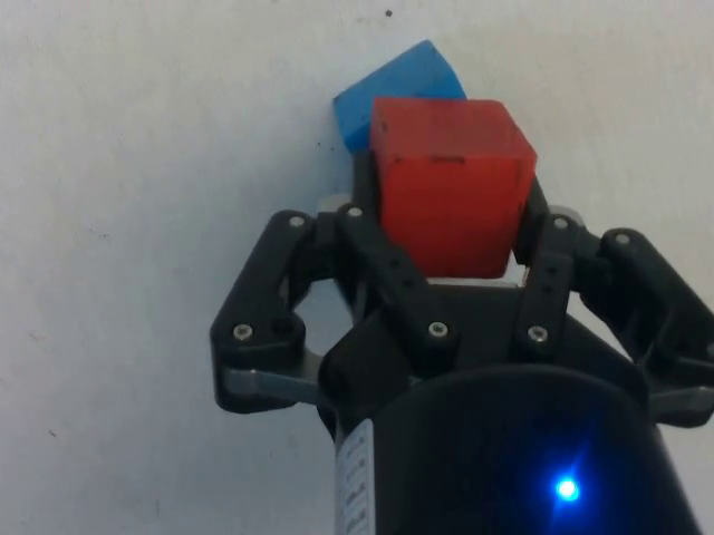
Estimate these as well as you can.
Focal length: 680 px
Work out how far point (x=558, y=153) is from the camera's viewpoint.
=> Approx. 331 millimeters
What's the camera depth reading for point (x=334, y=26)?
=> Approx. 287 millimeters
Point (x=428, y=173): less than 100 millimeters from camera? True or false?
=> False
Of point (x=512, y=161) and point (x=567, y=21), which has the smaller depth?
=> Point (x=512, y=161)
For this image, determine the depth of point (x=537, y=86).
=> Approx. 312 millimeters
